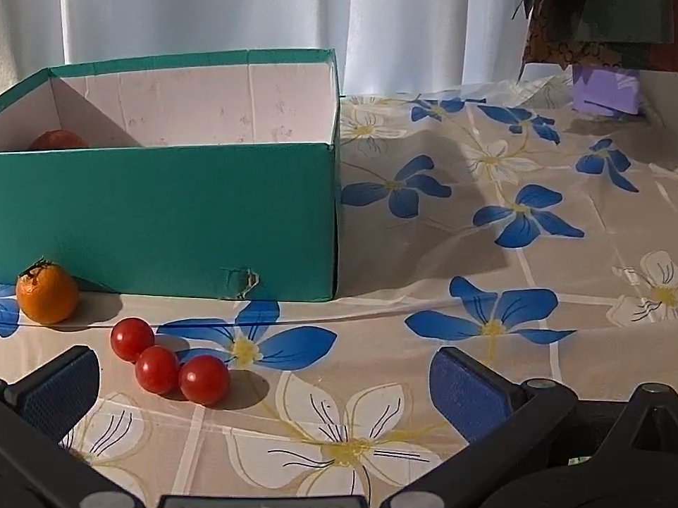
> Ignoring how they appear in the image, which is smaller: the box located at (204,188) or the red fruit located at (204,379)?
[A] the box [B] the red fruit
B
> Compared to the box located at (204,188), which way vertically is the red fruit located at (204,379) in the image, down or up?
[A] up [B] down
B
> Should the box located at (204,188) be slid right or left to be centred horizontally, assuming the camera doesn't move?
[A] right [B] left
A
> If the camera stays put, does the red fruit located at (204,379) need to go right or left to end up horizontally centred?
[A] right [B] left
A
